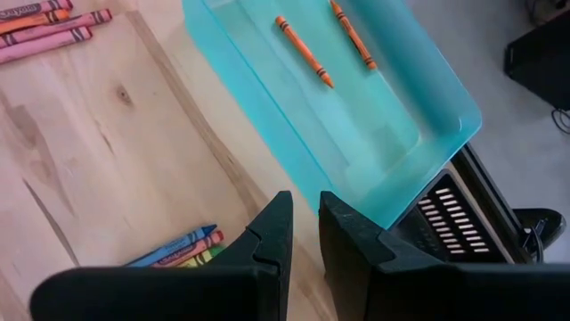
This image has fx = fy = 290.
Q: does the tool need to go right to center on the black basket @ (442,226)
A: Yes
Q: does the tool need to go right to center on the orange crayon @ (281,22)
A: No
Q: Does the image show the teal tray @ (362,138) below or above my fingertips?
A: Above
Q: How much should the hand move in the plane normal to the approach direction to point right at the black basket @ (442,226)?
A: Right by 5.9 inches / down by 4.4 inches
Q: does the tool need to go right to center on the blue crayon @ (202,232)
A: No
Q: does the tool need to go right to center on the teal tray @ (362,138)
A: Yes
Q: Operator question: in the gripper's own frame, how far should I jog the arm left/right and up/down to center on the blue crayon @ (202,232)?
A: Left by 2.9 inches / down by 3.0 inches
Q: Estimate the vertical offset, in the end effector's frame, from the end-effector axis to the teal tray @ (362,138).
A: Down by 1.3 inches
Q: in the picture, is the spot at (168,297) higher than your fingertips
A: No
